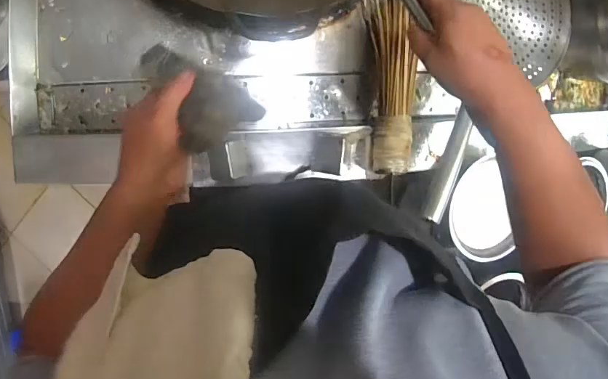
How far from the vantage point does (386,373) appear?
218mm

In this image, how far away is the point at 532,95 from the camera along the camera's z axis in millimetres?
357

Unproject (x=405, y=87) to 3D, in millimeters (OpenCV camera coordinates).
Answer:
(148, -141, 620)

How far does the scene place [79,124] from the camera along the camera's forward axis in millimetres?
616

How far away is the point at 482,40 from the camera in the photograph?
0.357 m

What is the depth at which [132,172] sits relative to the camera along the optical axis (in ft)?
1.294

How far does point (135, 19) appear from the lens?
1.938ft

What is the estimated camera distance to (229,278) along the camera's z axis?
272mm

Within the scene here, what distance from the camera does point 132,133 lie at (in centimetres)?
40.0

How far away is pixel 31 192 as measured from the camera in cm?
128.3
